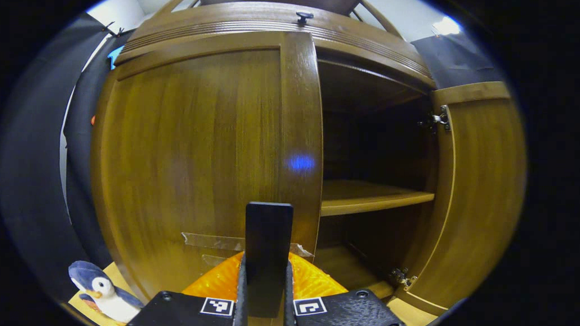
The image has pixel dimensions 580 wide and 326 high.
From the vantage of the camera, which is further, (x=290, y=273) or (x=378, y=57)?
(x=378, y=57)

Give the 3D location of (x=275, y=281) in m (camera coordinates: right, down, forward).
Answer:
(-0.008, 0.095, 0.101)

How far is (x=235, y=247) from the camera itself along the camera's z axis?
0.480 ft

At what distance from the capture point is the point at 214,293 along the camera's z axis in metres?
0.064

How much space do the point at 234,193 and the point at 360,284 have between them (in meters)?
0.414

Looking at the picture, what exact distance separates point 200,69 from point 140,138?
105mm

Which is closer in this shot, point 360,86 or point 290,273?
point 290,273

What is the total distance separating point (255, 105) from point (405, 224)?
40.2 cm

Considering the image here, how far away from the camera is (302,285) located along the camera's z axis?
0.079 metres

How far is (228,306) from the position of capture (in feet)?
0.172

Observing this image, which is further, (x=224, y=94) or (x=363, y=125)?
(x=363, y=125)

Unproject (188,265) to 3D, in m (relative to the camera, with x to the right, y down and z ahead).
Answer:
(-0.111, 0.131, 0.146)

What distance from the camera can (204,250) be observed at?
146 millimetres

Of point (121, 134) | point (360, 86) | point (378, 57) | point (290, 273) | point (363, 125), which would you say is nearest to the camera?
point (290, 273)

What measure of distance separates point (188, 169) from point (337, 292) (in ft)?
0.524

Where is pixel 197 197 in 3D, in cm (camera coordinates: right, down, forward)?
(-8.4, 3.5, 14.6)

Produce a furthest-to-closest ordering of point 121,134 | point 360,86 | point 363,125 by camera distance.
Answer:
point 363,125 > point 360,86 > point 121,134

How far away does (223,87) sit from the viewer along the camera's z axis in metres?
0.146

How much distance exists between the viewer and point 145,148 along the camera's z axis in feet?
0.464

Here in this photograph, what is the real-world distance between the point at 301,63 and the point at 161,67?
0.157 metres

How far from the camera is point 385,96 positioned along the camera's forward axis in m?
0.304

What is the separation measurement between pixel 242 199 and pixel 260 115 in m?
0.085

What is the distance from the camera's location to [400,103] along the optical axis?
326mm
